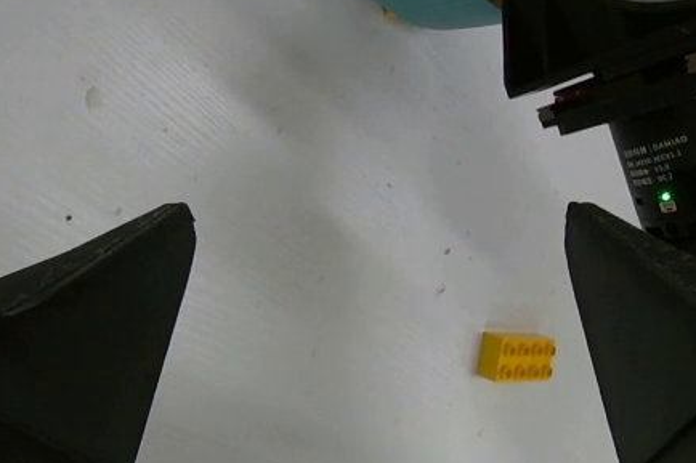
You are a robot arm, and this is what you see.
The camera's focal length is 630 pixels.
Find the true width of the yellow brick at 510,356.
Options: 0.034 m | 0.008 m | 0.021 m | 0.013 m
0.034 m
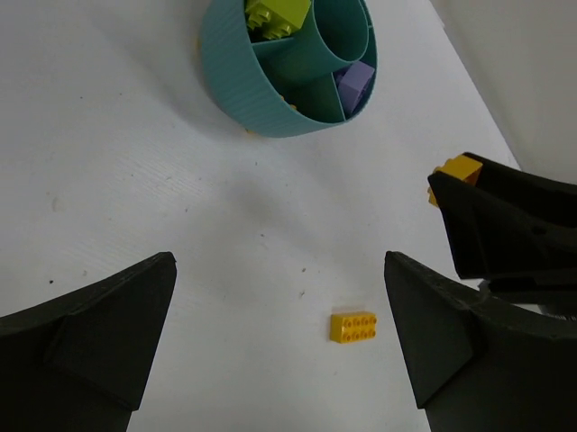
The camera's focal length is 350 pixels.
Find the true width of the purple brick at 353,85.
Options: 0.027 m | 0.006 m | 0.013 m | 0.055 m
0.027 m
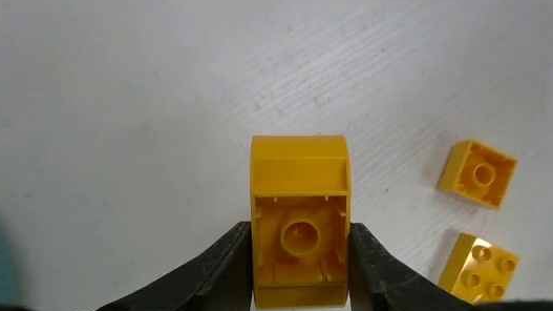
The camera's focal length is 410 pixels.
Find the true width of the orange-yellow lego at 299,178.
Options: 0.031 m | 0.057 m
0.031 m
